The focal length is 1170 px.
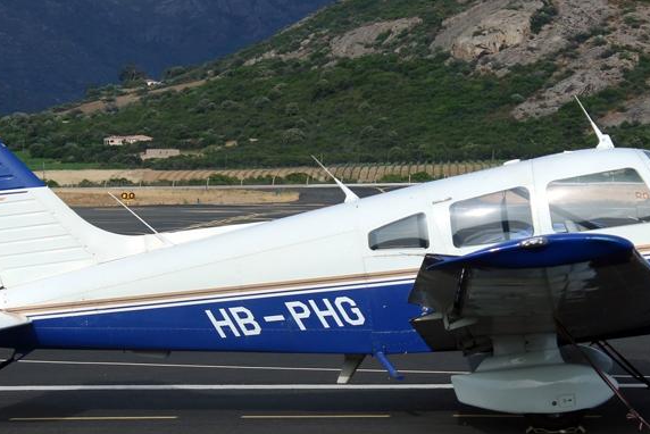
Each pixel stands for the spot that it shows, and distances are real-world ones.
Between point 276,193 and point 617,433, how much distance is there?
48987mm

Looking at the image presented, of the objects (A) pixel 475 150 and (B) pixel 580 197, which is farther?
(A) pixel 475 150

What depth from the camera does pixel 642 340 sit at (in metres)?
14.0

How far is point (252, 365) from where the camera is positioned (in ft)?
43.3

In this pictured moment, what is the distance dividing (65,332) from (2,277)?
0.78 meters

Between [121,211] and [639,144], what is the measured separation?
32055 mm

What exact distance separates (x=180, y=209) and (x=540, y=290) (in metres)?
43.1

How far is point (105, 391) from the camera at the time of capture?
11.9 meters

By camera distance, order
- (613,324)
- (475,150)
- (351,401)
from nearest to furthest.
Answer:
1. (613,324)
2. (351,401)
3. (475,150)

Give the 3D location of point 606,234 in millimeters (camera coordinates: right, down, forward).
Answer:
(2194, 135, 8970)

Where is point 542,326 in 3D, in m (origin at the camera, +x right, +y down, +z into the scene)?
(1.70, 0.86, 9.01)

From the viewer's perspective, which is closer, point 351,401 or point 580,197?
point 580,197

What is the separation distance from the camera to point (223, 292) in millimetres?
9891

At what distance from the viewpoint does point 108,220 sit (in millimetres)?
44290

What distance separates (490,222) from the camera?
360 inches

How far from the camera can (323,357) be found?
13643 millimetres

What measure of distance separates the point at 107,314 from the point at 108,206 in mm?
47055

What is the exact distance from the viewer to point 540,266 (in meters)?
7.90

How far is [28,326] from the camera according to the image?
1013 centimetres

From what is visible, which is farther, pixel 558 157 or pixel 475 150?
pixel 475 150

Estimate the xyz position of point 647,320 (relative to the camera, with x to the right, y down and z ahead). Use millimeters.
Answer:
(2507, 808, 8902)

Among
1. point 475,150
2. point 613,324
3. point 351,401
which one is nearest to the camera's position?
point 613,324

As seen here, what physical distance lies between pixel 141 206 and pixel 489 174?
47.1 meters
